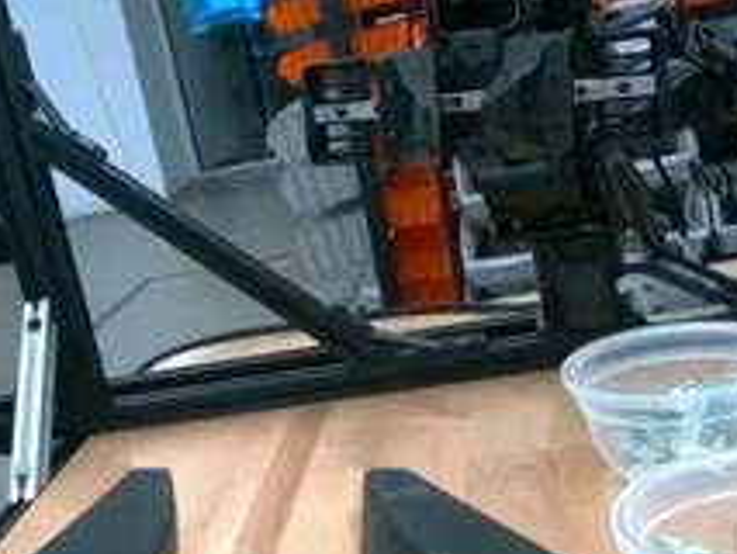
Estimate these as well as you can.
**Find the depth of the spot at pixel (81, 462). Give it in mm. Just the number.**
758

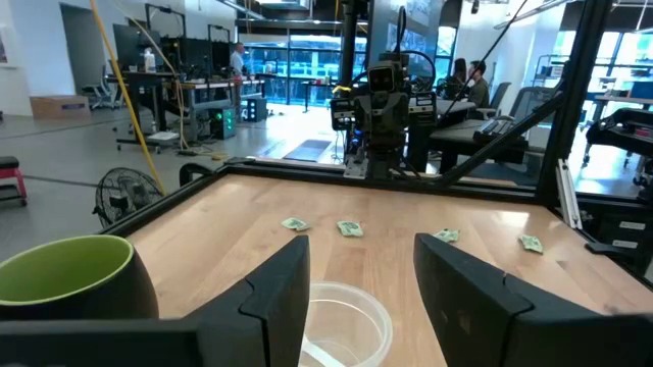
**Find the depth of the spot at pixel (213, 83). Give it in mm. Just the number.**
4470

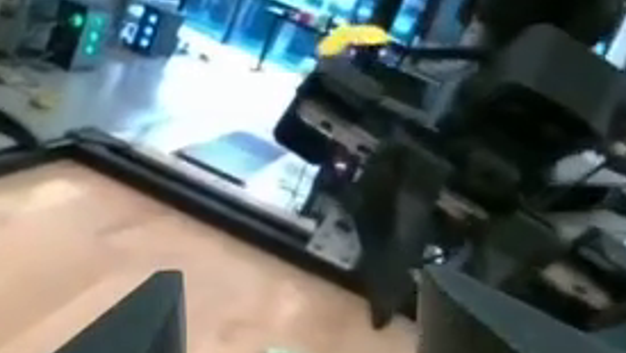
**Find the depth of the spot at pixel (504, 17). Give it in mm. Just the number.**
366

